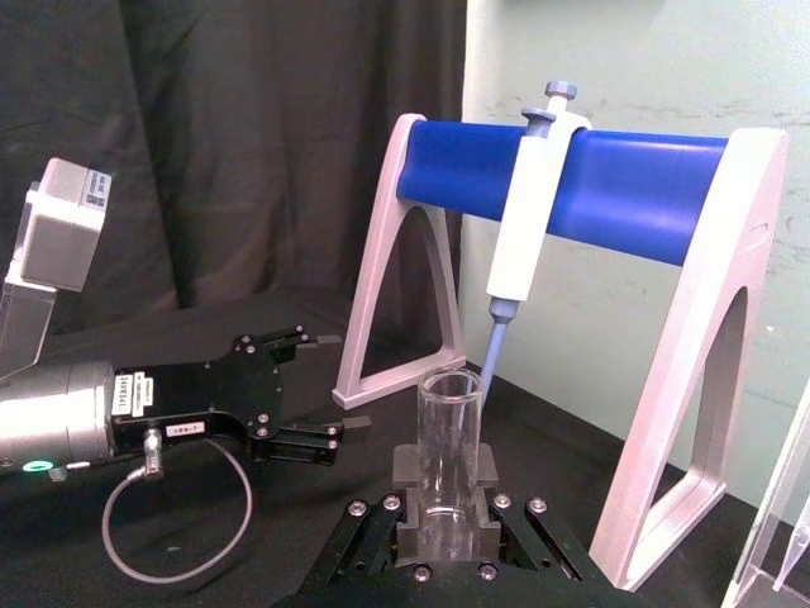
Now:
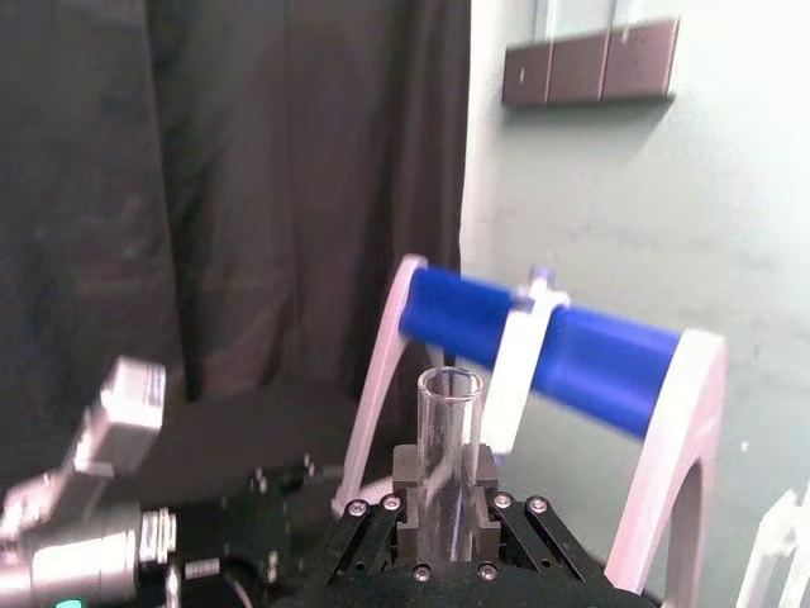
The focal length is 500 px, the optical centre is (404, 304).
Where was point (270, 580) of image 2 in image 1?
[260, 435]
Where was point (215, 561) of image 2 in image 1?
[200, 424]
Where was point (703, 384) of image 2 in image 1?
[758, 184]
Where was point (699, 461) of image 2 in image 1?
[744, 292]
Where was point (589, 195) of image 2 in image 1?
[604, 67]
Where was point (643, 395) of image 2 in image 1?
[682, 214]
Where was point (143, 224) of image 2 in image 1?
[111, 107]
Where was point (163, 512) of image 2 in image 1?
[139, 376]
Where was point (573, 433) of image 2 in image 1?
[585, 333]
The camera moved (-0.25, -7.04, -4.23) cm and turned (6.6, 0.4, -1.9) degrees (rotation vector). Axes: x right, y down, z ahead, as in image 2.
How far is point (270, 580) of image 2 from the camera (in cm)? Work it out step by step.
In image 1: (260, 435)
Lens distortion: small
With the camera's turn undone = (260, 435) rotated by (-6.6, -0.4, 1.9) degrees = (245, 494)
Parallax in y = 494 - 580 = -86 px
Pixels from centre = 494 - 304 = 190 px
Depth = (focal length × move down - pixels from centre × move ahead) / parallax = (500 × (-7.04) - 190 × (-4.23)) / (-86) = (-3520 - (-803.7)) / (-86) = -2716.3 / (-86) = 31.6 cm
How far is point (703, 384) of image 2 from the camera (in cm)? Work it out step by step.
In image 1: (758, 184)
Lens distortion: small
With the camera's turn undone = (758, 184) rotated by (-6.6, -0.4, 1.9) degrees = (749, 255)
Parallax in y = 255 - 384 = -129 px
Pixels from centre = 255 - 304 = -49 px
Depth = (focal length × move down - pixels from centre × move ahead) / parallax = (500 × (-7.04) - (-49) × (-4.23)) / (-129) = (-3520 - 207.27) / (-129) = -3727.27 / (-129) = 28.9 cm
